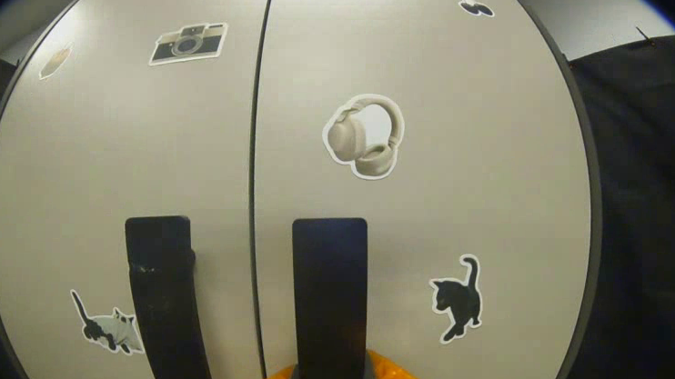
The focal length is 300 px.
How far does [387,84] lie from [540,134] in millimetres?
128

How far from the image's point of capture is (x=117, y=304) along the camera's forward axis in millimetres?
129

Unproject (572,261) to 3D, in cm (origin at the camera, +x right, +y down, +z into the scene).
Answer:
(19.5, 5.5, 17.4)

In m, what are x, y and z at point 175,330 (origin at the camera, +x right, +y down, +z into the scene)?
(-0.070, 0.066, 0.096)

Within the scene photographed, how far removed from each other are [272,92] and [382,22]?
10.3 cm

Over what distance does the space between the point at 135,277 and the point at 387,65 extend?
19.0 cm

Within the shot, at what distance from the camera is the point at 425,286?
0.15 meters

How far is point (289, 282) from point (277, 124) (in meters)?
0.10

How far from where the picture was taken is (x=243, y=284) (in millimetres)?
141

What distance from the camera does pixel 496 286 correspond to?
16.1 cm

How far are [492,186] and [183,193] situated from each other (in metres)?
0.19

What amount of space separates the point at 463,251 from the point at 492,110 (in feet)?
0.37

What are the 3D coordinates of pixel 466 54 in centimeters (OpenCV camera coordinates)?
(9.5, -12.0, 18.2)

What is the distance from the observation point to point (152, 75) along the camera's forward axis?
0.15 m

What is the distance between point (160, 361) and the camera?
0.09 m

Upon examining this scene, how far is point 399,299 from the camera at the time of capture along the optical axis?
151 mm

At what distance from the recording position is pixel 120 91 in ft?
0.48

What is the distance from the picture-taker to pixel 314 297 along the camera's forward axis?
0.378 ft
